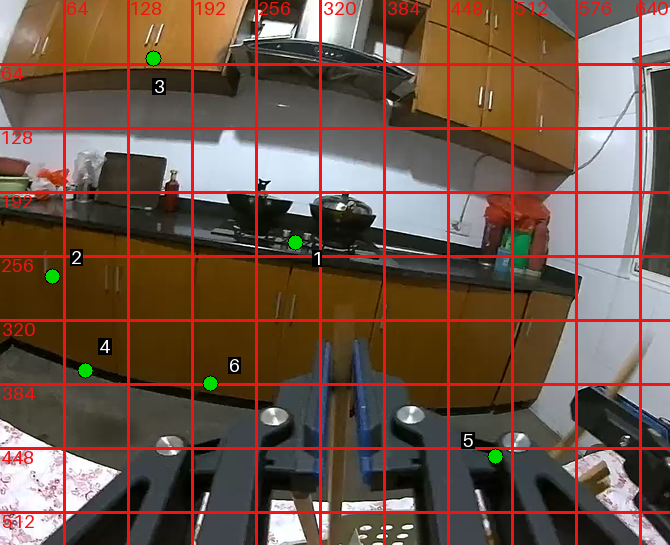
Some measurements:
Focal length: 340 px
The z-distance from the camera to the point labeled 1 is 4.8 ft.
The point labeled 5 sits 0.2 ft from the camera.
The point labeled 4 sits 4.4 ft from the camera.
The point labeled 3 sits 4.1 ft from the camera.
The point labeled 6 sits 4.7 ft from the camera.
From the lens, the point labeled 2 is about 3.9 ft away.
